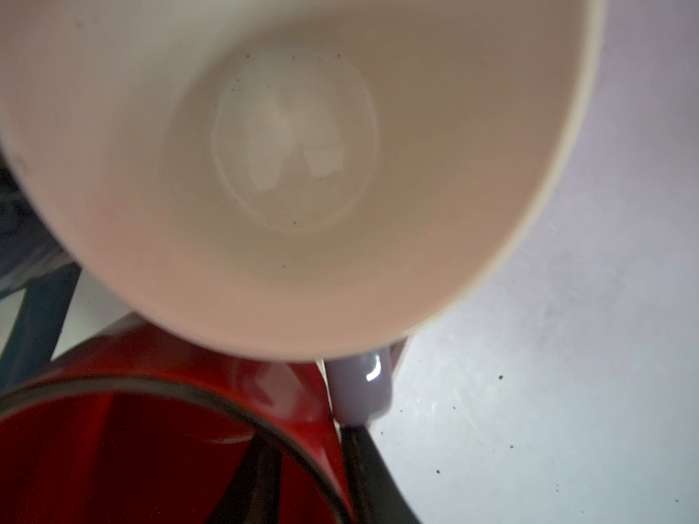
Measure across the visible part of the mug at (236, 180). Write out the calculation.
Actual size: about 7.8 cm
Endpoints: (18, 180), (554, 180)
Size in the image = 554 - 18 = 536 px
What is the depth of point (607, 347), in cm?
14.8
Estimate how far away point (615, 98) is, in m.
0.13
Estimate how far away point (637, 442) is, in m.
0.16
